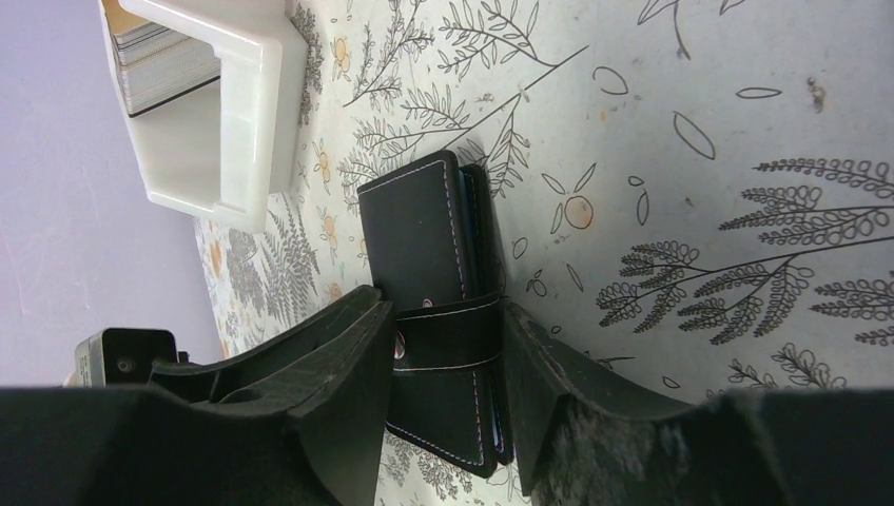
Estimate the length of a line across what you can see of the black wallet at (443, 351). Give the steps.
Real size ~ 10.5 cm
Edges: (419, 159), (457, 464)
Size in the image = sqrt((457 - 419)**2 + (464 - 159)**2) = 307 px
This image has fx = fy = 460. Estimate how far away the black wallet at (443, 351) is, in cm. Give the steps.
Distance = focal length * real size / size in the image = 460 * 10.5 / 307 = 15.7 cm
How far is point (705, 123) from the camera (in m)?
0.093
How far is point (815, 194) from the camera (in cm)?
8.1
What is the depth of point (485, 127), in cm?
14.5
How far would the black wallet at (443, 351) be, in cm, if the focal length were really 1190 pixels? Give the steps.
Distance = focal length * real size / size in the image = 1190 * 10.5 / 307 = 40.7 cm
